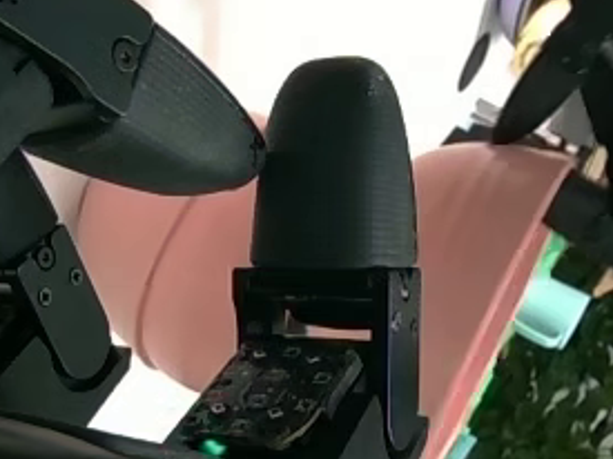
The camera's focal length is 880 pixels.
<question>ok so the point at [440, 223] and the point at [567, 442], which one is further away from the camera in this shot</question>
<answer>The point at [567, 442] is further away.</answer>
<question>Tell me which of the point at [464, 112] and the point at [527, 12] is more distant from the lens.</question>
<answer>Farther: the point at [464, 112]</answer>
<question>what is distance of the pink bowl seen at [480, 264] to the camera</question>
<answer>Roughly 263 millimeters from the viewpoint.</answer>
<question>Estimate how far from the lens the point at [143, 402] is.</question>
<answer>Looks like 530 millimeters.</answer>
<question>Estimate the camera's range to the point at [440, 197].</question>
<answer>Roughly 283 millimeters.</answer>
